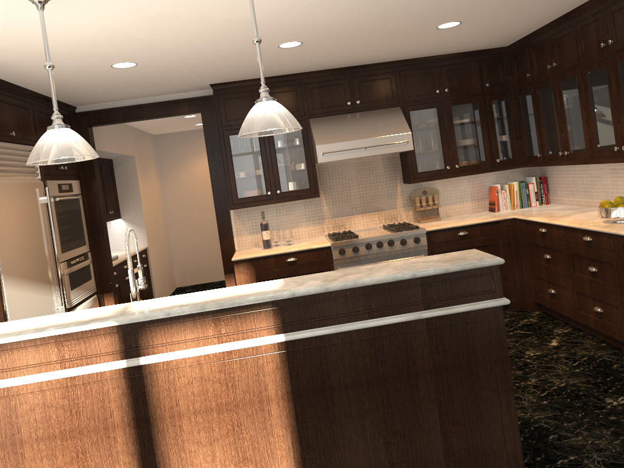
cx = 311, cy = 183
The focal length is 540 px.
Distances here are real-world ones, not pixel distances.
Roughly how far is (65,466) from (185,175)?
275 inches

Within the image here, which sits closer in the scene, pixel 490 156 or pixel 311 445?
pixel 311 445

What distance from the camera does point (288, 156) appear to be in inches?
211

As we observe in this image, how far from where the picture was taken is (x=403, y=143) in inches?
202

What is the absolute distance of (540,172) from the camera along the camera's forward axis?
19.1 feet

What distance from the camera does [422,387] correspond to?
2411mm

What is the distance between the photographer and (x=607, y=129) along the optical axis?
4.12 meters

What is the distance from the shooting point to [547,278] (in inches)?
187

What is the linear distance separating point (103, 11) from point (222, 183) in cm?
290

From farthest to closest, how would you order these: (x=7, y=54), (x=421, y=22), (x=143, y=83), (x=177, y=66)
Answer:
(x=143, y=83) → (x=177, y=66) → (x=421, y=22) → (x=7, y=54)

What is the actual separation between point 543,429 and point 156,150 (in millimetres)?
7408

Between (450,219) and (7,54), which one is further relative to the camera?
(450,219)

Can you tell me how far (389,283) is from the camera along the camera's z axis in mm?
2386

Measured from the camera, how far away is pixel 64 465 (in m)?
2.29

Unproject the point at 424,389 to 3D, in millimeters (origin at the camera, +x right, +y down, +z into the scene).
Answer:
(504, 923, 2412)

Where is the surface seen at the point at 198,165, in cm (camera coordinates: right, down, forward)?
(-191, -30, 907)

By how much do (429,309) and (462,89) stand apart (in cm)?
358

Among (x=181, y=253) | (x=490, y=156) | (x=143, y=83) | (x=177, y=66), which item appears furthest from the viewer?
(x=181, y=253)

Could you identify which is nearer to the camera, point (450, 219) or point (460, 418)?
point (460, 418)

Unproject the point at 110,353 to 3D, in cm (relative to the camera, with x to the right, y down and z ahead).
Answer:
(-86, 73, 230)

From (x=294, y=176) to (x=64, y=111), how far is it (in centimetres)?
230

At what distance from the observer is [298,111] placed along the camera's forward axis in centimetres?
536

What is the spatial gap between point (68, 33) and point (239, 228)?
291cm
